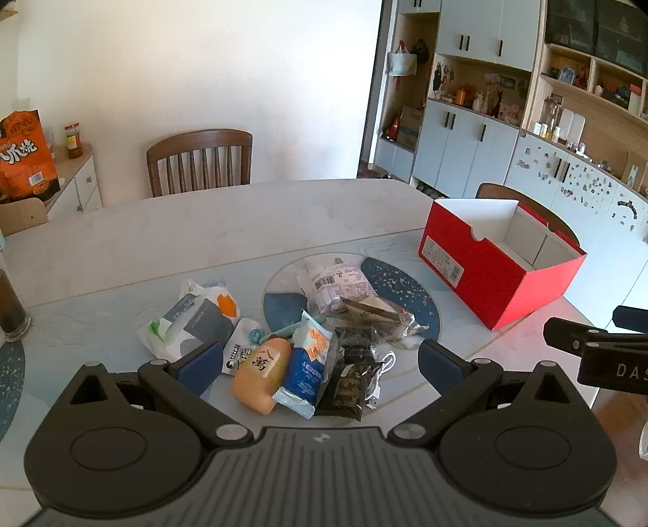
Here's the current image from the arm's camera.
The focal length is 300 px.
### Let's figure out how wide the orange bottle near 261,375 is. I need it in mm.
40mm

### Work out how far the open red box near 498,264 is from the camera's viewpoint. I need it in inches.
14.5in

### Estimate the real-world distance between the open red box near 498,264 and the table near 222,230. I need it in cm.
46.0cm

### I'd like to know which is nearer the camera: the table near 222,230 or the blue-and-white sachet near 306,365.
the blue-and-white sachet

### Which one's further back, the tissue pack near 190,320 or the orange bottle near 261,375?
the tissue pack

